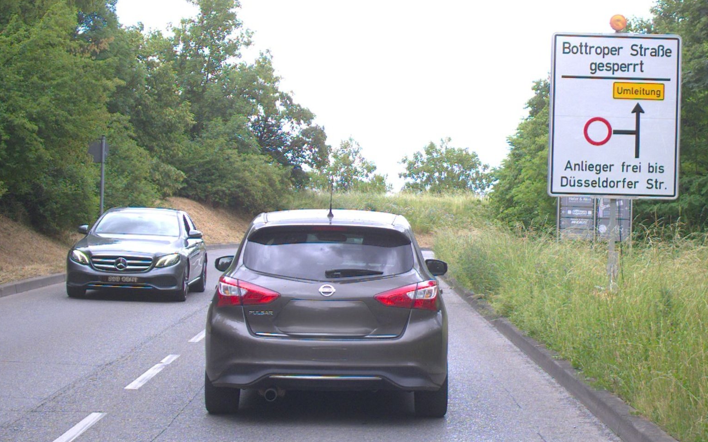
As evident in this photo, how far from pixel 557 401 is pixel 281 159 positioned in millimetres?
58831

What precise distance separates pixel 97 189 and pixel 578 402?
2861 cm

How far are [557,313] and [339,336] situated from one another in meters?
6.05

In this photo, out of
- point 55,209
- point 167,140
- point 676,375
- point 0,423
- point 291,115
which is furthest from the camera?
point 291,115

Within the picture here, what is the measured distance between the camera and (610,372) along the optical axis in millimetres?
13018

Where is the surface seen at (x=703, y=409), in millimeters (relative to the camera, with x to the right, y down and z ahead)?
(2143, 1145, 9640)

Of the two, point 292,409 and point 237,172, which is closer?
point 292,409

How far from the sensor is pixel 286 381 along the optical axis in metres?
10.7

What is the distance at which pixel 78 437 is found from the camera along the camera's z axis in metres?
10.5

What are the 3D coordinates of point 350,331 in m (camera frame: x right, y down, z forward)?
(-0.03, 0.75, 10.79)

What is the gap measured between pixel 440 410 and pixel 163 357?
536cm

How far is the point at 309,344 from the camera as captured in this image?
35.4ft

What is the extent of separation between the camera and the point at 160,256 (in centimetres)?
2485

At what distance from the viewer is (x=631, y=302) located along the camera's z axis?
13.2m

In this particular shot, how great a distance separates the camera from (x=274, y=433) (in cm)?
1079

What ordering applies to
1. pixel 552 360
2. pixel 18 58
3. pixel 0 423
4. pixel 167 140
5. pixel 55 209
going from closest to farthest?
pixel 0 423
pixel 552 360
pixel 18 58
pixel 55 209
pixel 167 140

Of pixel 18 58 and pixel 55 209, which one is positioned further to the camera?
pixel 55 209

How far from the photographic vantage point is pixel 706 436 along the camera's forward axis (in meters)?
9.07

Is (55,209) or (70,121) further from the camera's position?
(55,209)

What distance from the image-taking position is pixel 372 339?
10740 millimetres

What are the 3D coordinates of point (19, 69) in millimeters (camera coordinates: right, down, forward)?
(-6727, -3033, 31811)

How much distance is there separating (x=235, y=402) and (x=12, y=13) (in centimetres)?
2481

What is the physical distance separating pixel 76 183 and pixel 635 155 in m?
22.1
